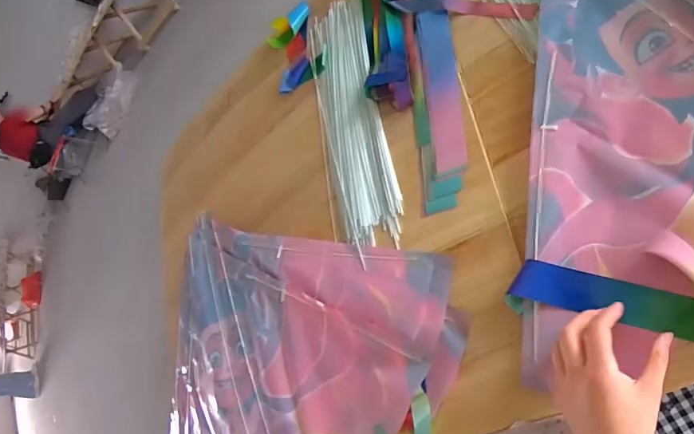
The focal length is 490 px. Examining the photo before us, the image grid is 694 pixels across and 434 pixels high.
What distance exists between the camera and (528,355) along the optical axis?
424mm

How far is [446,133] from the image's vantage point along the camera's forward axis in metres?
0.55

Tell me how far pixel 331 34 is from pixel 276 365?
48.7 cm

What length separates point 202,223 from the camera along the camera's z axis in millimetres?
869

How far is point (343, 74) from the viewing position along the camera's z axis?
0.69m

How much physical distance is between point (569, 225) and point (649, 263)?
86 millimetres

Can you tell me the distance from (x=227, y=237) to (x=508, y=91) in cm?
49.0

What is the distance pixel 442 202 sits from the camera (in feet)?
1.76

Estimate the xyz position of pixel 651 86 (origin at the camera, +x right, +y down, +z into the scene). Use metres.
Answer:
(0.279, -0.142, 0.405)

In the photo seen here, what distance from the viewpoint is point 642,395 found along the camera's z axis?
30.6 centimetres

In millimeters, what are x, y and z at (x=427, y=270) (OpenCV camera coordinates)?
(88, 59, 531)

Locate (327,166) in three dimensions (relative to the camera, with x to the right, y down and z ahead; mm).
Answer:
(-30, -69, 683)

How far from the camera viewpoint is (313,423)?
0.61 m

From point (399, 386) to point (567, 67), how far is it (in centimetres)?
38.4

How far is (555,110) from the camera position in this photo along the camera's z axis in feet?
1.52

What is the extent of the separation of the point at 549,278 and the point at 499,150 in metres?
0.15

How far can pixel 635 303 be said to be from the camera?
0.37 meters
